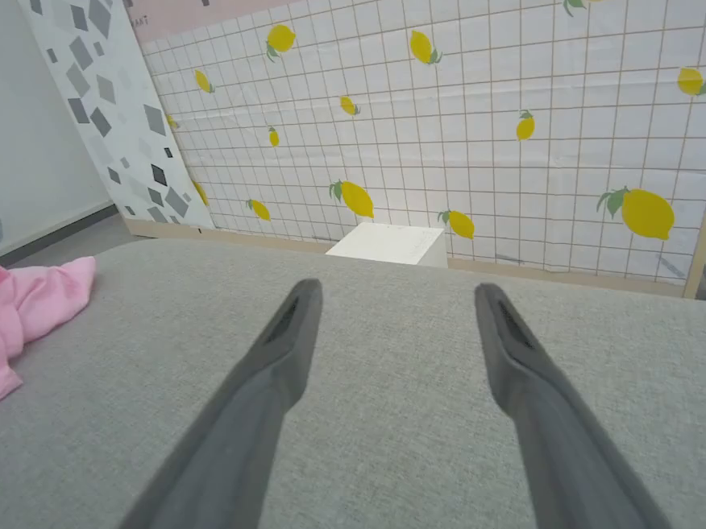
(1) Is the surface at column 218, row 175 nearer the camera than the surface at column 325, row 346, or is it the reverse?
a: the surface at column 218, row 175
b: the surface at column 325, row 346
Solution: b
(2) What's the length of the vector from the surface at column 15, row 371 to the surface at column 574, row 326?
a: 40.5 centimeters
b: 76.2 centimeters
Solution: a
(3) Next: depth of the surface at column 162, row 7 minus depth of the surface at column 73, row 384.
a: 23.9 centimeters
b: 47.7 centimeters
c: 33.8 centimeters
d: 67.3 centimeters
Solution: d
